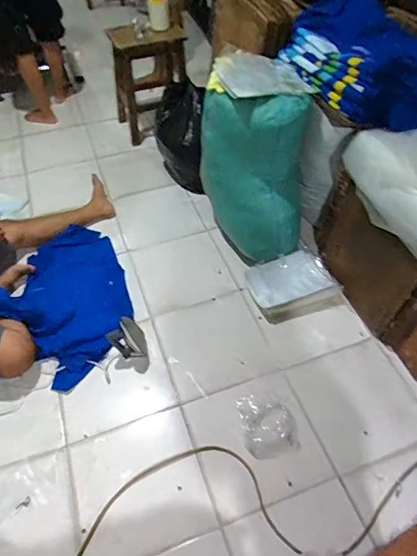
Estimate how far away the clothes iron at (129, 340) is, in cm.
152.5
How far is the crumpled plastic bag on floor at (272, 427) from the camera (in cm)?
138.7
